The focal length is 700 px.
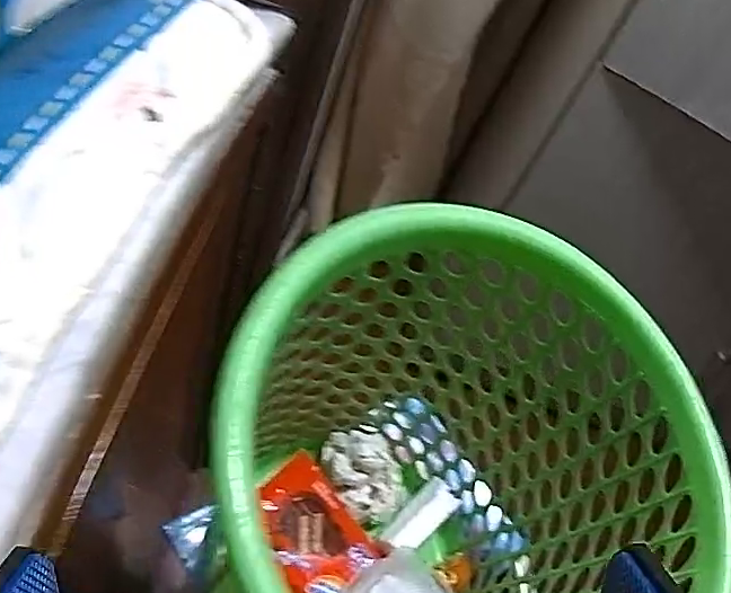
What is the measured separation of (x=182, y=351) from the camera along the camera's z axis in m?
0.364

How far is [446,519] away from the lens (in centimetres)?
50.6

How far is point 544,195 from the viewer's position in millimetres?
655

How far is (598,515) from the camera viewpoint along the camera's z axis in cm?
39.8

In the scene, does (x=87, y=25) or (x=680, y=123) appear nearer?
(x=87, y=25)

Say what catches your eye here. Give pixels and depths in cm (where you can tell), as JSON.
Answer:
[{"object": "green mesh wastebasket", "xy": [553, 290]}, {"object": "red wrapper", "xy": [309, 534], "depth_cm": 43.4}]

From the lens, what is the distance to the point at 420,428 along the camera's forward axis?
0.487 metres

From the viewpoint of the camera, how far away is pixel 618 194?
0.632m

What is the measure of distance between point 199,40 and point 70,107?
0.071 meters

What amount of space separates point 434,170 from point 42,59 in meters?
0.755

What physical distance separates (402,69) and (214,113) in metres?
0.493

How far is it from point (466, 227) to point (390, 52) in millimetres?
419

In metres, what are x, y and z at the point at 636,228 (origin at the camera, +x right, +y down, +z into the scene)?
(0.271, -0.072, 0.656)

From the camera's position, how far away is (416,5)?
0.636 meters

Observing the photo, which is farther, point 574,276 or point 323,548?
point 323,548

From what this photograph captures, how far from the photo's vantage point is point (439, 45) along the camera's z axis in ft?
2.180

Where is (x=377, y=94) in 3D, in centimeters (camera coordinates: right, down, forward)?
(1.5, -22.5, 74.8)

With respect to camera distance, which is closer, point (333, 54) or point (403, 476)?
point (333, 54)
